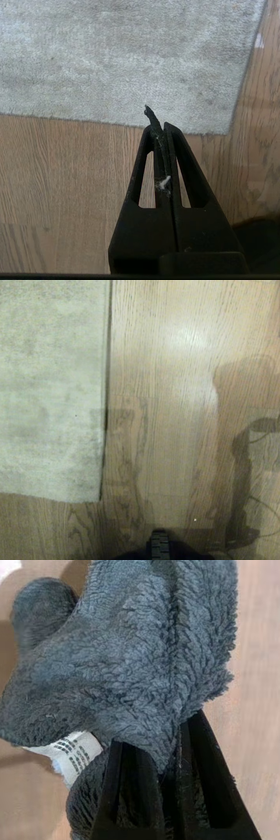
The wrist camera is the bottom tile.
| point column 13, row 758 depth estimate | 246 mm |
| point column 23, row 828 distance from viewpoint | 264 mm |
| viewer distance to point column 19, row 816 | 260 mm |
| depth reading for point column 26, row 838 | 267 mm |
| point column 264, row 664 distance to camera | 287 mm |
